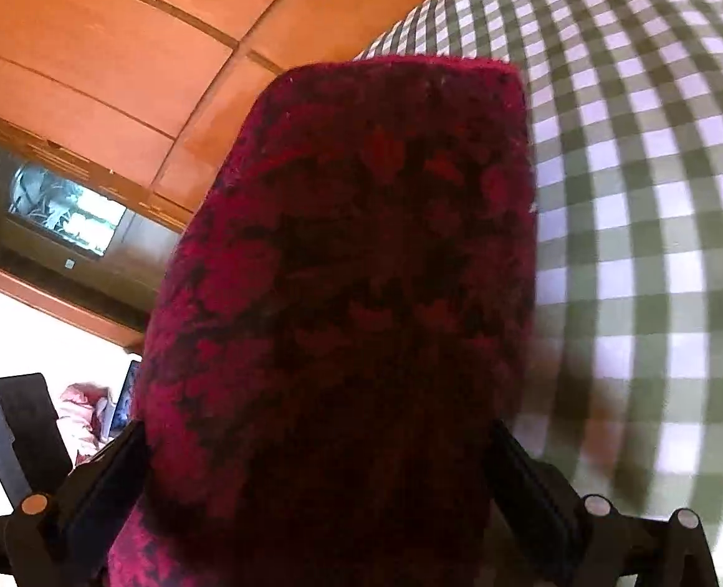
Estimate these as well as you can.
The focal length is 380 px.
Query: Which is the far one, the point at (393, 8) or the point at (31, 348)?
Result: point at (31, 348)
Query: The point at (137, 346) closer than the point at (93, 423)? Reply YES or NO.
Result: NO
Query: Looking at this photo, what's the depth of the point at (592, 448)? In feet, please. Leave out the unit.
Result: 0.4
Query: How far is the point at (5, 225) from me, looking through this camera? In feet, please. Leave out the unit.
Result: 6.9
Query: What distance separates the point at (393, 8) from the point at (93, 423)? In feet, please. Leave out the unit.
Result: 7.4
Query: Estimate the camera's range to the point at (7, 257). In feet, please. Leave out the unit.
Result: 6.9
